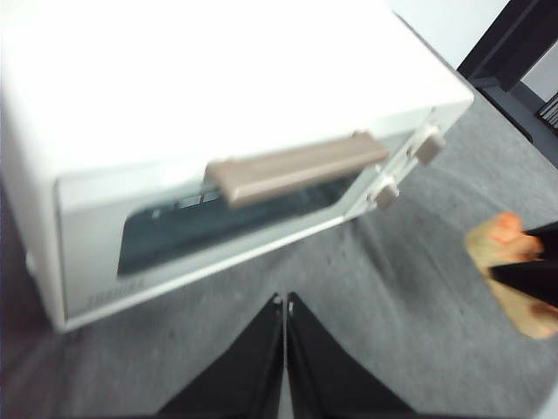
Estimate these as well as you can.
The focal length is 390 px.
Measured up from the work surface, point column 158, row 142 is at 8.0in.
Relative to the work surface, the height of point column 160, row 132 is 8.0in.
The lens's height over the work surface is 13.8in.
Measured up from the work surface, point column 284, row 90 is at 8.1in.
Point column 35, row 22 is 8.1in above the work surface.
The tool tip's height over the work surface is 9.6in.
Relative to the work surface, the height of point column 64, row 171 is 7.9in.
